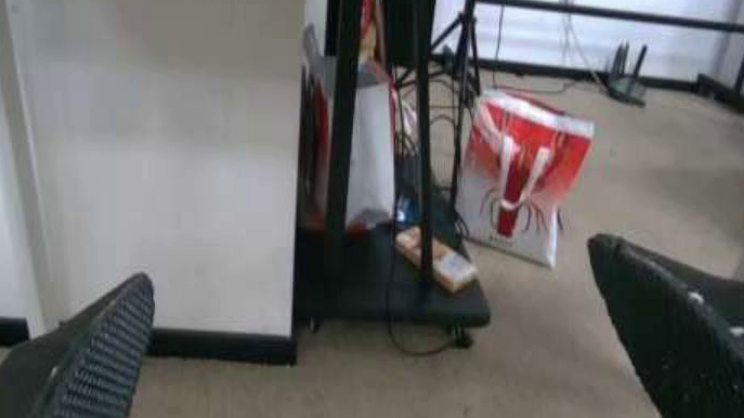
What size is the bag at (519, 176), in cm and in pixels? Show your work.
Actual span ≈ 26.4 cm
Opposite edges: (462, 160), (568, 191)
Span in pixels = √((568 − 462)² + (191 − 160)²) = 110 px
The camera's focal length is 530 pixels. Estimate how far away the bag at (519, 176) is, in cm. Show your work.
Depth = focal length × actual span ÷ span in pixels = 530 × 26.4 ÷ 110 = 127.2 cm
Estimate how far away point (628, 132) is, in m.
2.329
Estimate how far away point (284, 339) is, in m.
1.003
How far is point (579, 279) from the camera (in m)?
1.357
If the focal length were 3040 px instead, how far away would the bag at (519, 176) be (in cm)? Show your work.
Depth = focal length × actual span ÷ span in pixels = 3040 × 26.4 ÷ 110 = 729.6 cm
